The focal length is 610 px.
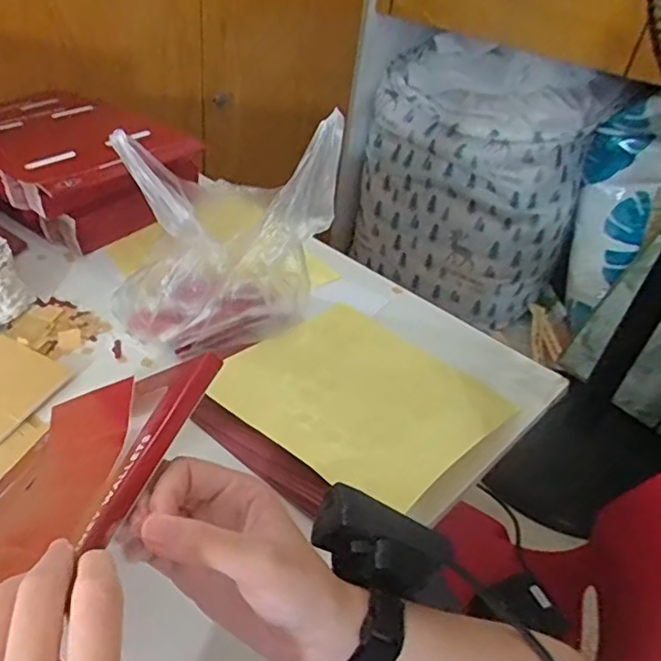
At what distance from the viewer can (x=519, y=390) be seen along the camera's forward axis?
611mm

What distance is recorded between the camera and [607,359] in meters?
1.273

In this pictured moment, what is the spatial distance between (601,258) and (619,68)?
0.371 metres

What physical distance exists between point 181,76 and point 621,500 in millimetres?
907

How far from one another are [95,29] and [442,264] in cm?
91.2

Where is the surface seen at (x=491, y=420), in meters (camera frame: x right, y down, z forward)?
(0.142, 0.082, 0.567)

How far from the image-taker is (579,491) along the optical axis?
1382 mm

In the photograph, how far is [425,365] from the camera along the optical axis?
24.29 inches

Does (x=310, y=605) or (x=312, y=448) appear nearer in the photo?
(x=310, y=605)

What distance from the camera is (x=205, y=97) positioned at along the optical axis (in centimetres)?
109.5

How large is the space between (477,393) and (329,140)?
26.9 cm

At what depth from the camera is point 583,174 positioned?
136.6 centimetres

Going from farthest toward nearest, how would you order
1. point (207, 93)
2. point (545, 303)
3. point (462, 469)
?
1. point (545, 303)
2. point (207, 93)
3. point (462, 469)

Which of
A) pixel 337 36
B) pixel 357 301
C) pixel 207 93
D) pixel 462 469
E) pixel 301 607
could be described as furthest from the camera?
pixel 337 36

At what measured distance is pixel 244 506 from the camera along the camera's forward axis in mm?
282

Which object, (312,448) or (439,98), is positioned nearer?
(312,448)

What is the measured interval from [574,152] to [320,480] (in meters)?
1.105

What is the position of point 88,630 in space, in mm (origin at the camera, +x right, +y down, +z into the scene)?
(-80, 100, 188)

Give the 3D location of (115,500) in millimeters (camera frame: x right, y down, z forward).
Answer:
(-95, 76, 256)

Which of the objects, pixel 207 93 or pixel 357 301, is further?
pixel 207 93

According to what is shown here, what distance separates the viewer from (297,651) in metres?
0.274

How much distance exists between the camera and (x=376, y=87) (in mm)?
1450

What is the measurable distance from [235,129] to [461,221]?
568 millimetres
